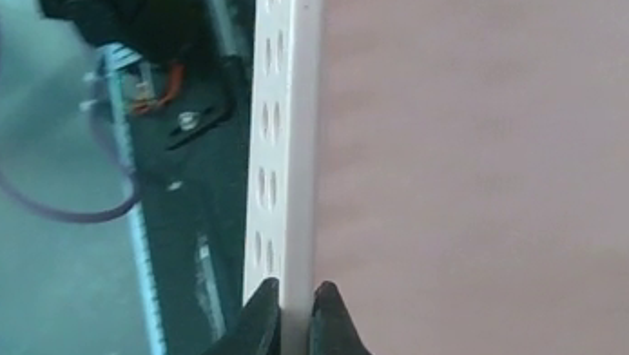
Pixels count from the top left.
What's the camera depth reading for the surface at <37, 221>?
Answer:
691 millimetres
Next, the distance between the surface at <410, 312> and the surface at <125, 308>.
Answer:
418 millimetres
What's the camera depth reading for the surface at <512, 180>?
Answer:
227 millimetres
Report the depth value at the surface at <410, 312>.
Answer:
223 millimetres
